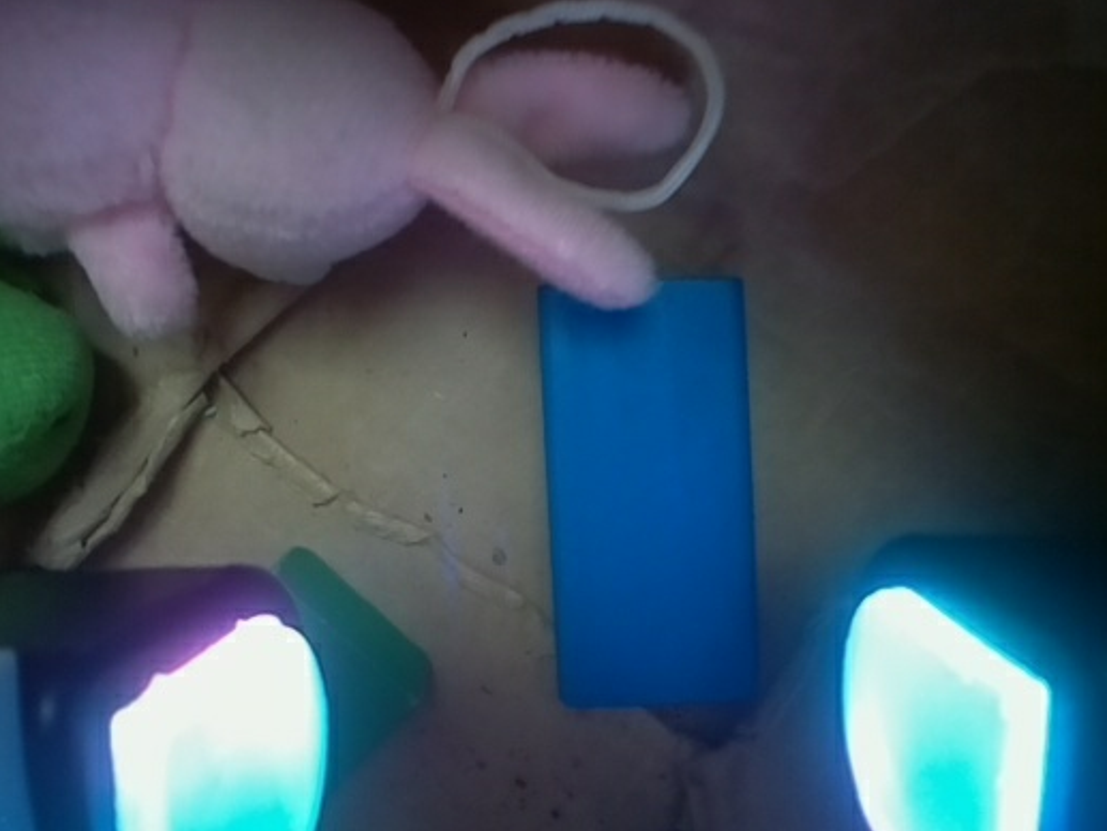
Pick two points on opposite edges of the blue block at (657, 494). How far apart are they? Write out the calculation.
Actual span ≈ 2.9 cm
Endpoints: (548, 500), (751, 489)
Span in the image = √((751 − 548)² + (500 − 489)²) = 203 px
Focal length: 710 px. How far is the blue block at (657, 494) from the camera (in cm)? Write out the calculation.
Distance from the camera = focal length × actual span / span in the image = 710 × 2.9 / 203 = 10.1 cm
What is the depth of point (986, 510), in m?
0.11
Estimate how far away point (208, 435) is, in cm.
10.9
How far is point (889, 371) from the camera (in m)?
0.11
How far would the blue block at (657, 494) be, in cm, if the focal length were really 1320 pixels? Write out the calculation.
Distance from the camera = focal length × actual span / span in the image = 1320 × 2.9 / 203 = 18.9 cm
